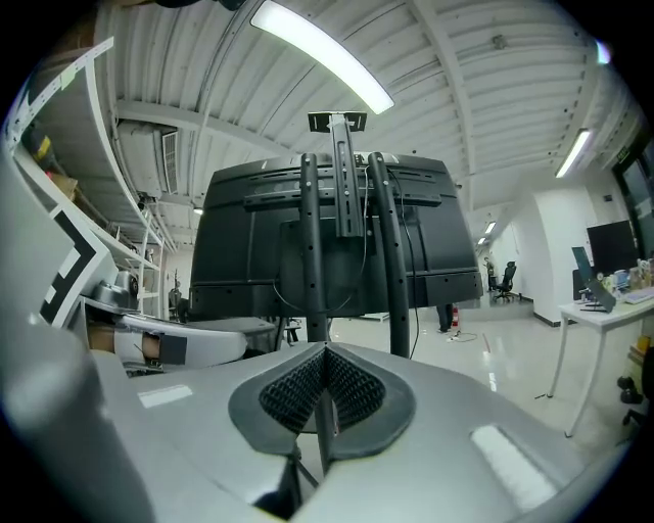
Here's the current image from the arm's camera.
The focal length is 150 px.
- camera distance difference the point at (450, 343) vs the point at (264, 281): 144 centimeters
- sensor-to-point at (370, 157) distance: 42 centimeters
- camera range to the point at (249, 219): 52 centimeters
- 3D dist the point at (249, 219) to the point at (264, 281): 24 centimeters
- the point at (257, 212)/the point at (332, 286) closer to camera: the point at (332, 286)
